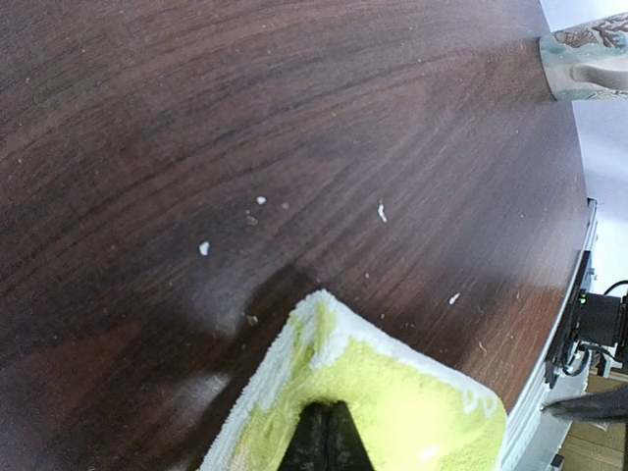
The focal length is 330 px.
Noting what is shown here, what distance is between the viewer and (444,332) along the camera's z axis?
0.508ft

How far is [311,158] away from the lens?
103 mm

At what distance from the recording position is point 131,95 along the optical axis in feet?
0.23

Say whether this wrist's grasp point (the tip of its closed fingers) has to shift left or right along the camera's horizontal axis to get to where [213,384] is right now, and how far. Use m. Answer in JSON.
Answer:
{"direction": "left", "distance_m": 0.034}

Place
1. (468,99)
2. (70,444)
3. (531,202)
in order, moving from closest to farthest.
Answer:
(70,444) → (468,99) → (531,202)

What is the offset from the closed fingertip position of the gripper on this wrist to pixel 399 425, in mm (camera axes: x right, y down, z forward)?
(25, 7, 3)

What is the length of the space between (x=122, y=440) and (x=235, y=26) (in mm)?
127

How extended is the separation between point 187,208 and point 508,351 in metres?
0.24

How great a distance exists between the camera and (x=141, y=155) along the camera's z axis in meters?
0.07

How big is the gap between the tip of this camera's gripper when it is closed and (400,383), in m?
0.03

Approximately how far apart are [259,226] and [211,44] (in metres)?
0.06

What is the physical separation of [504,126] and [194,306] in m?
0.21

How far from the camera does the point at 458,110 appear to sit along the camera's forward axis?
0.495 ft

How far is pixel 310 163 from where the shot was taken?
103 mm

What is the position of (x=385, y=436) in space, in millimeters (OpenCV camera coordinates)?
(21, 63, 95)

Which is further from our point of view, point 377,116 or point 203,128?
point 377,116

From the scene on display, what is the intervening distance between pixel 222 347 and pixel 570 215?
386mm

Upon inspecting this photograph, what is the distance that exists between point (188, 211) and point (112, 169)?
0.02 m

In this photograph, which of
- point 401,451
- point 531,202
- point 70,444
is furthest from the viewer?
point 531,202

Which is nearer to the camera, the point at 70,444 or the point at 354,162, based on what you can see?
the point at 70,444

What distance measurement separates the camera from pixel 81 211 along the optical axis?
0.07 metres

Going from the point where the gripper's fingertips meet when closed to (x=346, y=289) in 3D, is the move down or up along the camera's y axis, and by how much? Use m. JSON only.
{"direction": "up", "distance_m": 0.037}

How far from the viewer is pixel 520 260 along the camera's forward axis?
0.688 feet

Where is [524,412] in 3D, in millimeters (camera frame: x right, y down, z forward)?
(211, 175, 271)

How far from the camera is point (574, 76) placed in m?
0.22

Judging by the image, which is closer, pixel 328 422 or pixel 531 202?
pixel 328 422

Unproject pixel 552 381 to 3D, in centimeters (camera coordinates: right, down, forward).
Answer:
(27.2, 16.0, 30.2)
